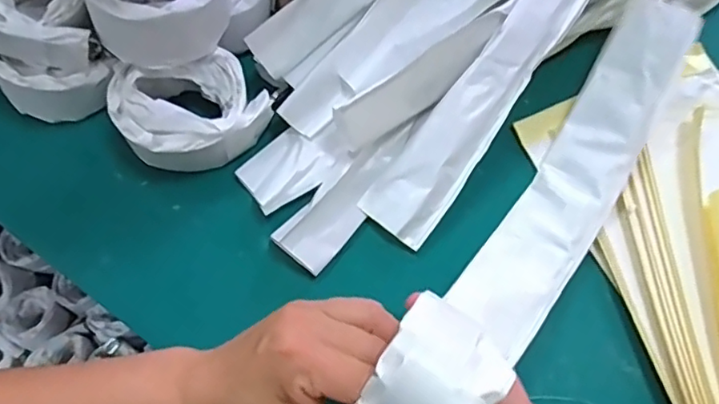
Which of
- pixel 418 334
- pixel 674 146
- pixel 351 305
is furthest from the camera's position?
pixel 674 146

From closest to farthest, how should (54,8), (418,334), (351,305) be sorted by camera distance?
(418,334)
(351,305)
(54,8)

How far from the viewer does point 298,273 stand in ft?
1.360

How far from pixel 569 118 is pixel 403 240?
0.163 metres

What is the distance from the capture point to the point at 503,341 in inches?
14.27

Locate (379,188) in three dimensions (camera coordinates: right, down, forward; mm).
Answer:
(14, -10, 423)

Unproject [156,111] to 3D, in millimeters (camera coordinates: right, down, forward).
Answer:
(-140, -62, 401)

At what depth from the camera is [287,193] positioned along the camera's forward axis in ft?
1.366

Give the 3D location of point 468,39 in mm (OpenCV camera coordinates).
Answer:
(79, -117, 423)

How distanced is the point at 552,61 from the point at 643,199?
0.445 ft

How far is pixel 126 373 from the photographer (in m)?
0.310

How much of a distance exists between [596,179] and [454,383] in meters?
0.230

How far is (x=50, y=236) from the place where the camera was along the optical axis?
418 mm

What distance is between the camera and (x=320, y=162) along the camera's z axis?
425 mm

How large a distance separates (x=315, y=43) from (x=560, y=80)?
20.1 cm

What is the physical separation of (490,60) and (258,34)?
0.549 ft

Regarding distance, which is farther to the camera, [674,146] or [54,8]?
[674,146]

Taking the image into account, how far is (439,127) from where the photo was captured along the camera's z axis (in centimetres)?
41.8

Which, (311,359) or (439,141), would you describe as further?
(439,141)

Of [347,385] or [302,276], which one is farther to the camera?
[302,276]

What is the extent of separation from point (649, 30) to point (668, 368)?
9.49 inches

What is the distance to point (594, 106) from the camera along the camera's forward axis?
0.446 metres

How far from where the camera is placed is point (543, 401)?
0.386 m
